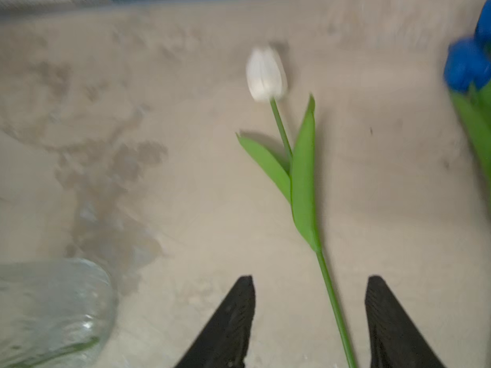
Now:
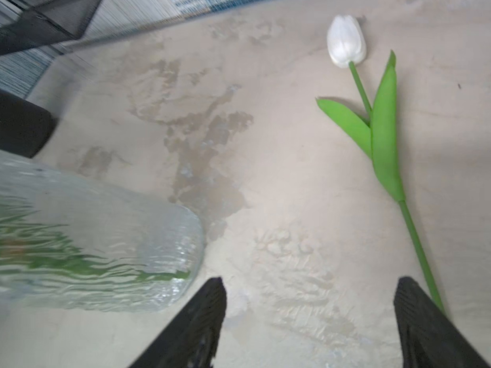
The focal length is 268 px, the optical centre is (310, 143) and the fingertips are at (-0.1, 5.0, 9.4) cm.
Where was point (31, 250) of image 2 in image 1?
out of view
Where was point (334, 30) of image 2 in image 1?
[253, 65]
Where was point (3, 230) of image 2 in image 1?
out of view
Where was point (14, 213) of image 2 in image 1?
out of view
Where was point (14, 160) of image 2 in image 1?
out of view
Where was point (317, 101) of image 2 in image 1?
[238, 138]
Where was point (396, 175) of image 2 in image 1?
[314, 226]
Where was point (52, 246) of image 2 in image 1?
out of view
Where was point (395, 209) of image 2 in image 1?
[313, 257]
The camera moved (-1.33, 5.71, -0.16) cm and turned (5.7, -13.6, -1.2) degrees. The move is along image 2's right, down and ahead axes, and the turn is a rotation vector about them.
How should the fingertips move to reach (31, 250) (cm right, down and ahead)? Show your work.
Match in image 1: out of view, so can't triangulate
Depth by eye ≈ 14.5 cm
Right of the camera ≈ -15.1 cm
Down from the camera ≈ 5.4 cm
From the fingertips = (right, down, depth) − fingertips = (-15.1, 5.4, 14.5) − (-0.1, 5.0, 9.4) = (-15.0, 0.4, 5.1) cm
If I closed now, would that point be between the fingertips? no
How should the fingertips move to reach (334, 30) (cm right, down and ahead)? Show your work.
Match in image 1: (253, 65)
Lens distortion: small
Without the rotation = (253, 65) rotated by (-5.7, 13.6, 1.2) degrees = (319, 94)
Shift in y = 94 − 30 = 64 px
Pixels from centre = 94 − 143 = -49 px
Depth = (focal length × move down − pixels from centre × move ahead) ÷ shift = (268 × 5.71 − (-49) × (-0.16)) ÷ 64 = (1530.28 − 7.84) ÷ 64 = 1522.44 ÷ 64 = 23.8 cm
Right of the camera ≈ 2.1 cm
Down from the camera ≈ -9.4 cm
From the fingertips = (right, down, depth) − fingertips = (2.1, -9.4, 23.8) − (-0.1, 5.0, 9.4) = (2.2, -14.4, 14.4) cm
If I closed now, would that point be between the fingertips? no
